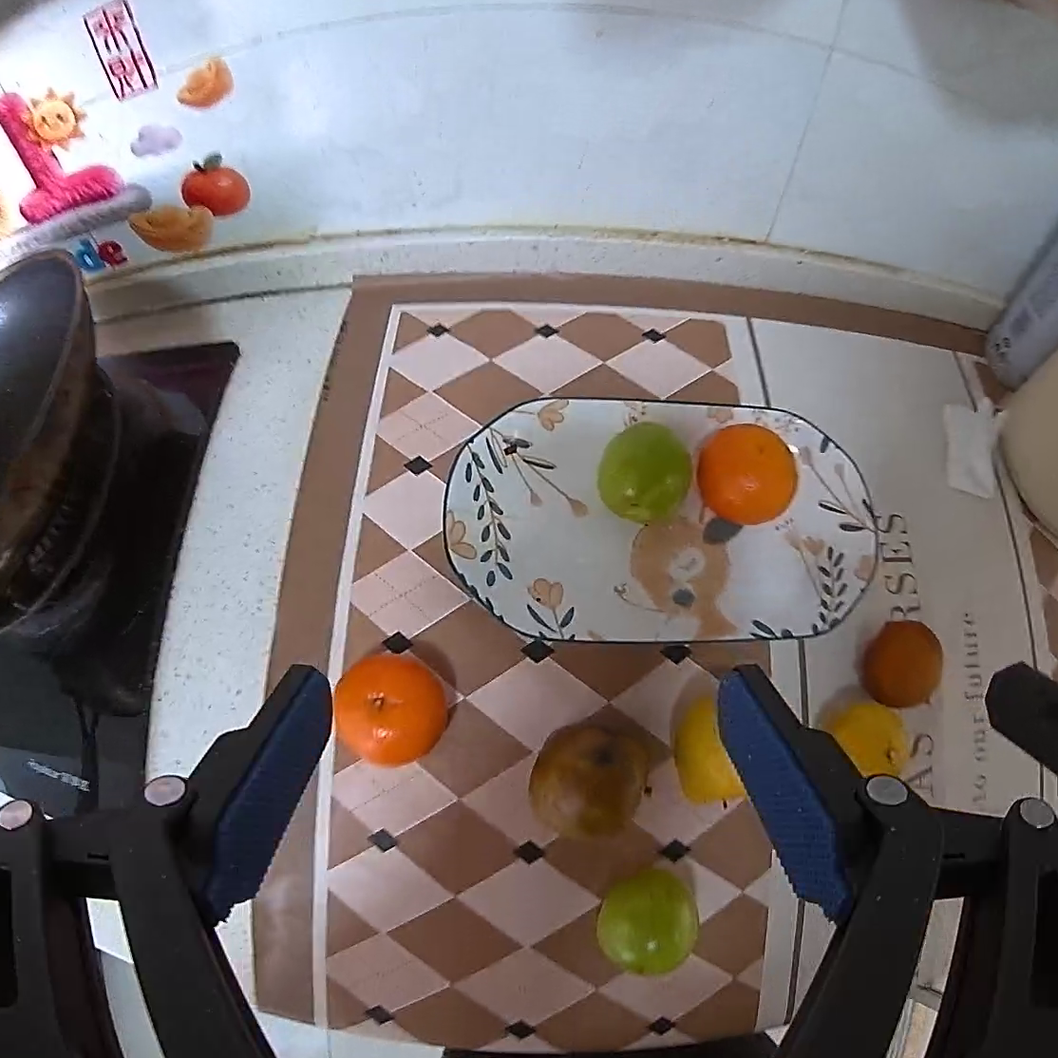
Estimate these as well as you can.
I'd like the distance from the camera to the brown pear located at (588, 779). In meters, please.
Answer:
around 0.250 meters
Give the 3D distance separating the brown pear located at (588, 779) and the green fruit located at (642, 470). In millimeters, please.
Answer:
around 167 millimeters
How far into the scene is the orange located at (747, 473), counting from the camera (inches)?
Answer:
around 12.6 inches
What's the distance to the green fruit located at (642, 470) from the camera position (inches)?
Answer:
around 12.6 inches
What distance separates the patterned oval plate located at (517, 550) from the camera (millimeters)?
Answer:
around 353 millimeters
